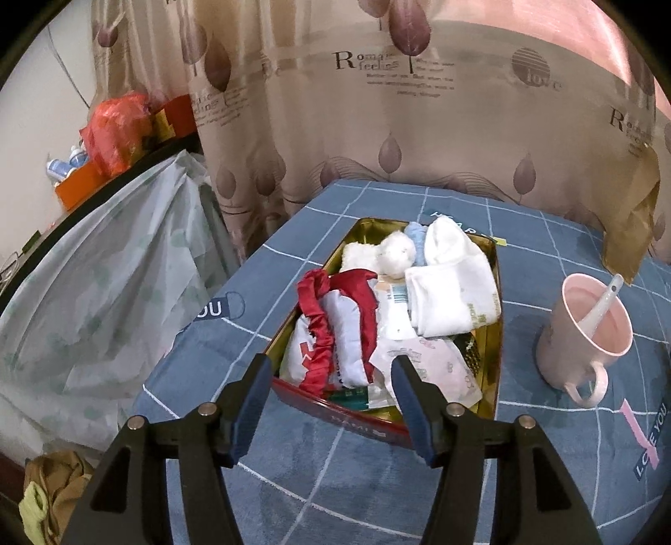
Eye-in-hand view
Input: How much distance separates the camera from the spot at <287, 73>? A rough figure will do.
Output: 37cm
Input: Tell me how far into the scene the spot at <386, 78> sits, measured from the camera. A rough figure will do.
Output: 35cm
Input: By what amount is the spot at <124, 337> deeper than the spot at <383, 314>? A rough figure will do.
Output: 30cm
Input: Depth reading at the spot at <460, 257>? A rough figure will do.
Output: 22cm
